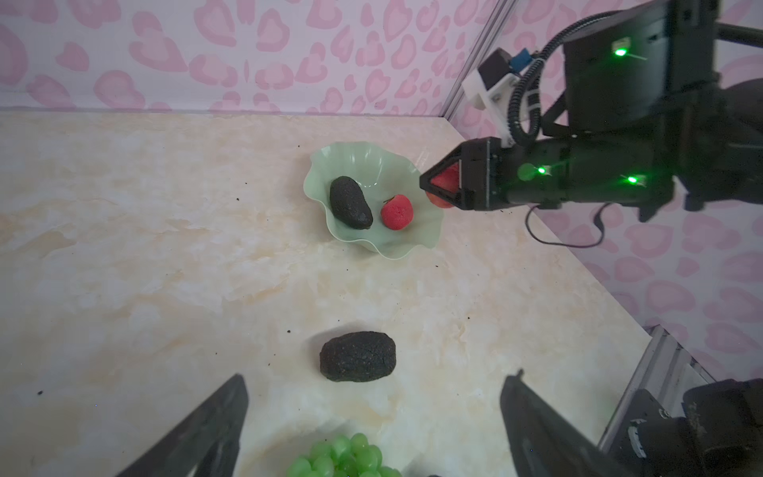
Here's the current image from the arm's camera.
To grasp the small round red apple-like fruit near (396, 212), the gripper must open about 0.05 metres.
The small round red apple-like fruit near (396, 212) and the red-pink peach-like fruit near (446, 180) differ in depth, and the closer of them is the red-pink peach-like fruit.
